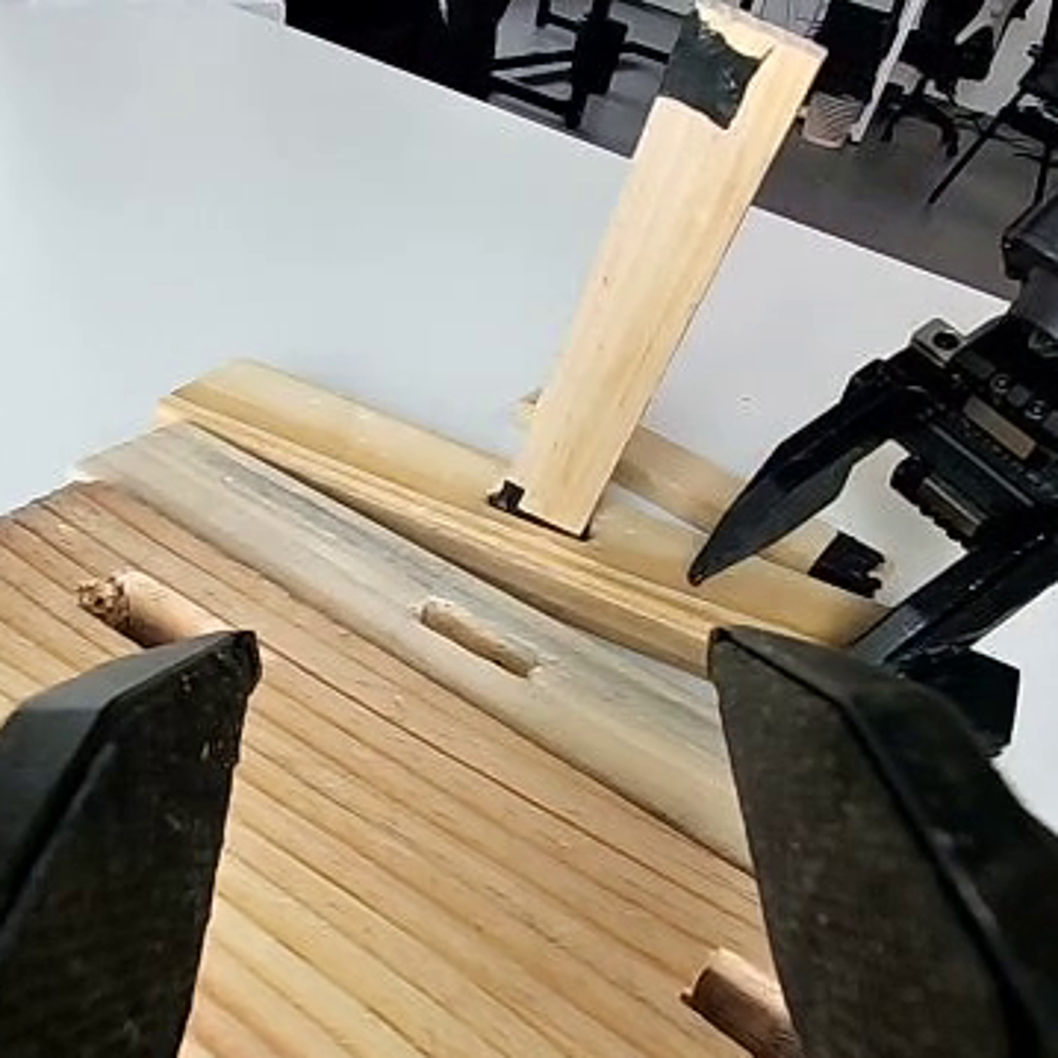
Q1. Not the length, the width: how wide is the crossbar?
A1. around 1.0 inches

Q2. Estimate depth: the crossbar.
A2. around 8.1 inches

